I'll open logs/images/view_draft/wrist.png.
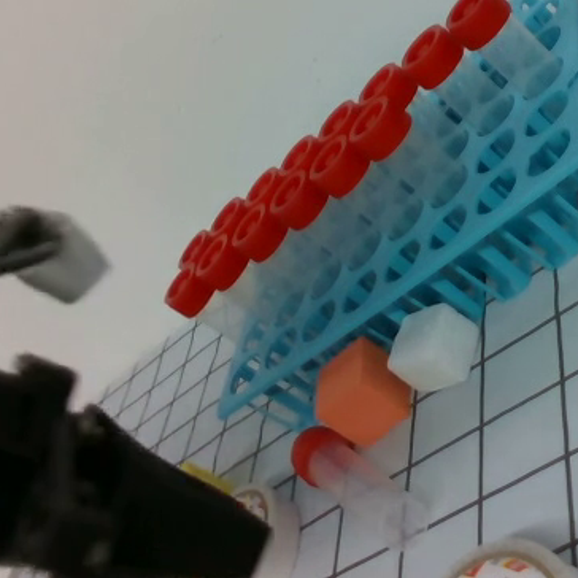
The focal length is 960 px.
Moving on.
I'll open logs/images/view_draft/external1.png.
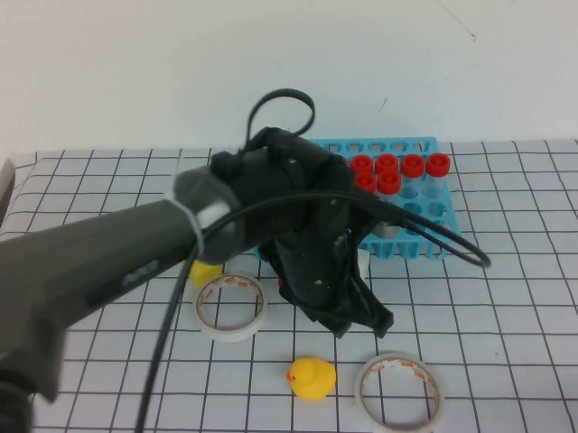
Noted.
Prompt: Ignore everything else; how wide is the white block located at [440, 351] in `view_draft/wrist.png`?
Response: about 3.8 cm

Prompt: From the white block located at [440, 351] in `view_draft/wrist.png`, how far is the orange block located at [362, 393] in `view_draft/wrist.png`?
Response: about 4.3 cm

